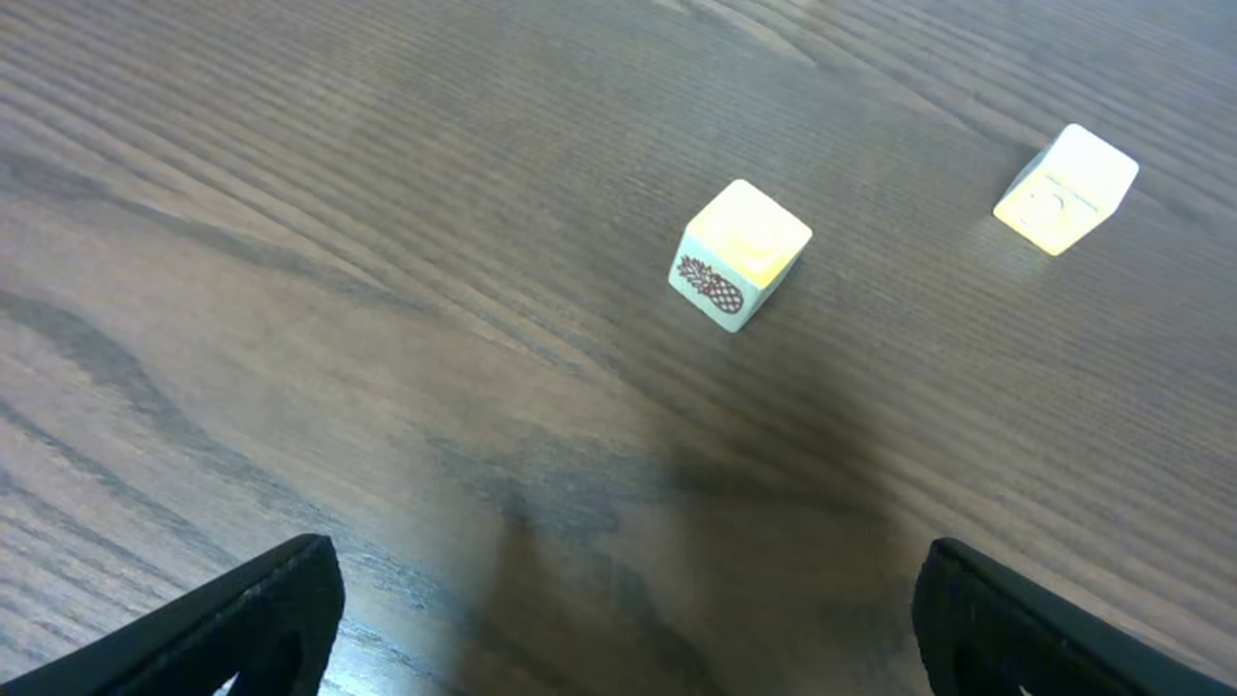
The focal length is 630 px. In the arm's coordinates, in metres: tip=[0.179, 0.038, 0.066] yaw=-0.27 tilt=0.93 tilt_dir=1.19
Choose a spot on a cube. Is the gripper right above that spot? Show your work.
Cube: at (745, 238)
Spot straight below the gripper: (576, 609)
Gap right in the picture ≈ 0.042 m
Gap up in the picture ≈ 0.099 m
Picture right, in the arm's axes = (cos(yaw), sin(yaw)) = (cos(-0.27), sin(-0.27)) = (0.964, -0.267)
Picture up, in the arm's axes = (-sin(yaw), cos(yaw)) = (0.267, 0.964)
Move = gap right * picture right + gap up * picture up = 0.042 * (0.964, -0.267) + 0.099 * (0.267, 0.964) = (0.067, 0.084) m
Target = tip + move = (0.179, 0.038) + (0.067, 0.084) = (0.246, 0.122) m
Distance to move = sqrt(0.067^2 + 0.084^2) = 0.107 m
Lined up (within 0.02 m)? 0.107 >= 0.02, so no
